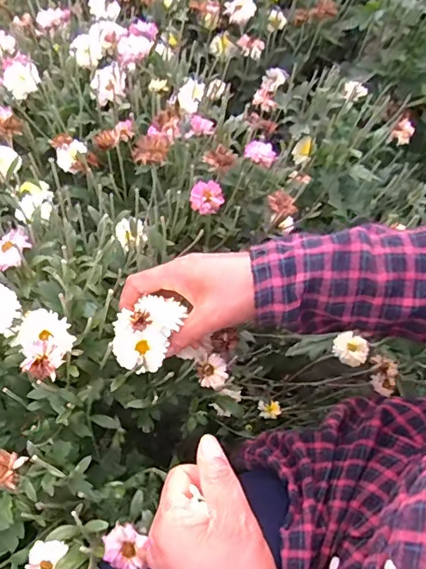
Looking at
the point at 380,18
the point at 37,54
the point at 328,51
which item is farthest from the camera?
the point at 328,51

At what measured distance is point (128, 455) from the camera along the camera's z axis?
0.418 m

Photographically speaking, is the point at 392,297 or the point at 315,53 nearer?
the point at 392,297

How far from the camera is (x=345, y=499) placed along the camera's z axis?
15.89 inches

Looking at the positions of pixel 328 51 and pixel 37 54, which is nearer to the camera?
pixel 37 54

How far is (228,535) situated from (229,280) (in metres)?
0.180

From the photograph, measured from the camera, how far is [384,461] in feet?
1.377

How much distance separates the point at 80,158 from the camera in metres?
0.480

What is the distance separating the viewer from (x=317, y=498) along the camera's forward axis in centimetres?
41.1

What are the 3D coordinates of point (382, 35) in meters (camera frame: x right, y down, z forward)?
(0.225, -0.337, 0.745)

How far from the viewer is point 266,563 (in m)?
0.250

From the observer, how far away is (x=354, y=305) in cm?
37.8

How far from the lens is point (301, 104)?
2.294ft

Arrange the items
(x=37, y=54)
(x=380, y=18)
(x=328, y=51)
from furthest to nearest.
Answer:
(x=328, y=51)
(x=380, y=18)
(x=37, y=54)

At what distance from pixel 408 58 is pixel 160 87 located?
1.269ft

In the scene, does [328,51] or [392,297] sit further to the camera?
[328,51]

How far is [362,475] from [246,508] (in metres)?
0.188

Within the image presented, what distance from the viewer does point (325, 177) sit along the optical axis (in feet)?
2.096

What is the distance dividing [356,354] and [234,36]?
503mm

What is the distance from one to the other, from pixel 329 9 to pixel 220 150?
360mm

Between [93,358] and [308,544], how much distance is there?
22.6cm

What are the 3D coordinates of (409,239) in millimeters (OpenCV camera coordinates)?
(138, -29, 378)

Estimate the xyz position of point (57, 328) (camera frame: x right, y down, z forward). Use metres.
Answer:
(-0.118, 0.035, 0.348)
